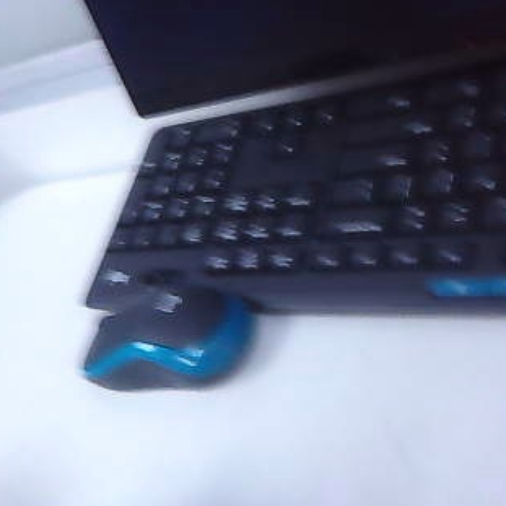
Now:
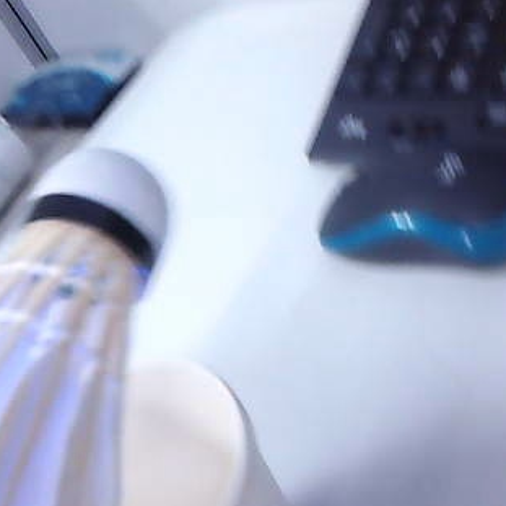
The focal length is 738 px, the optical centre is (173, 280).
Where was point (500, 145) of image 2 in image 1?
[219, 286]
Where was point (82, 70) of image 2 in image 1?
out of view
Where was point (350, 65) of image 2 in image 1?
[118, 229]
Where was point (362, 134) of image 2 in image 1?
[123, 283]
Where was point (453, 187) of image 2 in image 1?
[173, 316]
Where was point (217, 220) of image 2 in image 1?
[6, 363]
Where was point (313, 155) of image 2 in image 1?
[86, 304]
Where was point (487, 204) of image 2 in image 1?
[196, 331]
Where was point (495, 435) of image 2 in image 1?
out of view
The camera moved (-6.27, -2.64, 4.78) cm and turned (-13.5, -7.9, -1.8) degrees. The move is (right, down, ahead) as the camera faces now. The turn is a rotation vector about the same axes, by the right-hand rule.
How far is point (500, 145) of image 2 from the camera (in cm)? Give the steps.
Same point in image 1: (219, 286)
Lens distortion: small
With the camera's turn undone = (219, 286) rotated by (13.5, 7.9, 1.8) degrees = (328, 111)
Shift in x = 328 - 500 = -172 px
Pixels from centre = 328 - 173 = 155 px
Depth = (focal length · move right - pixels from centre · move ahead) / shift = (738 · (-6.27) - 155 · 4.78) / (-172) = (-4627.26 - 740.9) / (-172) = -5368.16 / (-172) = 31.2 cm
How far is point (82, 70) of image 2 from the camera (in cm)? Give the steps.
Same point in image 1: out of view, so can't triangulate
Depth ≈ 71.5 cm
